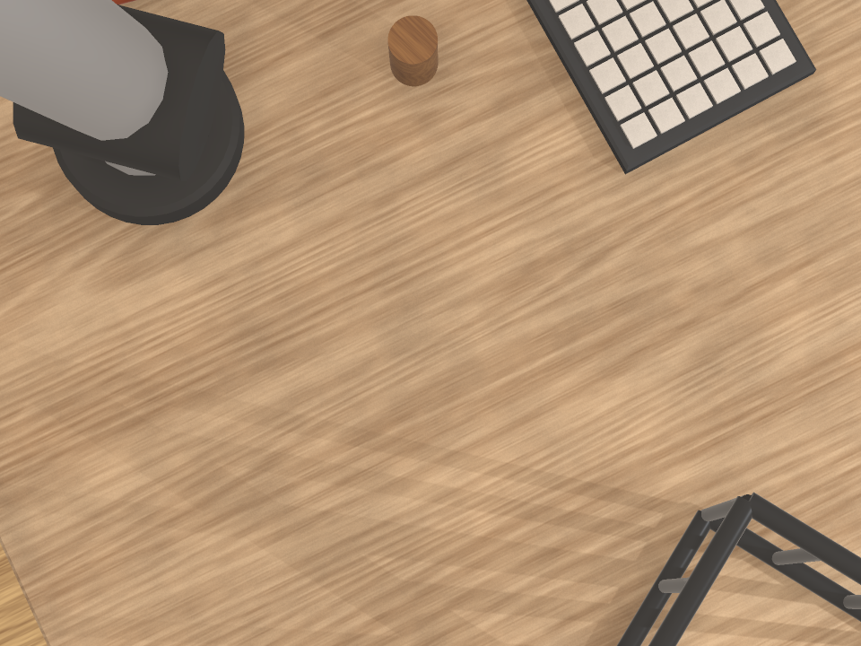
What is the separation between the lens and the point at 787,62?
118.2cm

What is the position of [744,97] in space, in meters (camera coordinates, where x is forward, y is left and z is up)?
(1.182, -0.188, 0.135)

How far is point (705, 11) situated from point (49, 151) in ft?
1.32

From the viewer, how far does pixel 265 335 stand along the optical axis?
117.8 centimetres

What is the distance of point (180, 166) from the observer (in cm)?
106.0

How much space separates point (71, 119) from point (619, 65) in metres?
0.37

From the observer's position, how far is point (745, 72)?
3.874 feet

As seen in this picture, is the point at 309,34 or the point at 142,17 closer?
the point at 142,17

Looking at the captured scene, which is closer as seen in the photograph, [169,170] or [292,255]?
[169,170]

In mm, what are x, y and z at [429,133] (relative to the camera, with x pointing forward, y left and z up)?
(1194, 1, 114)

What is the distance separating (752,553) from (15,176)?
491 millimetres

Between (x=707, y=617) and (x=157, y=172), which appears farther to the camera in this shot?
(x=707, y=617)

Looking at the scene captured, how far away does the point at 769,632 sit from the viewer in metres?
1.15

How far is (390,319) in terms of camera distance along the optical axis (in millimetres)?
1179

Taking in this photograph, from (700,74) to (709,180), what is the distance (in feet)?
0.21

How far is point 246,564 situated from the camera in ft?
3.80

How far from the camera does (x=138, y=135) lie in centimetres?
104.5
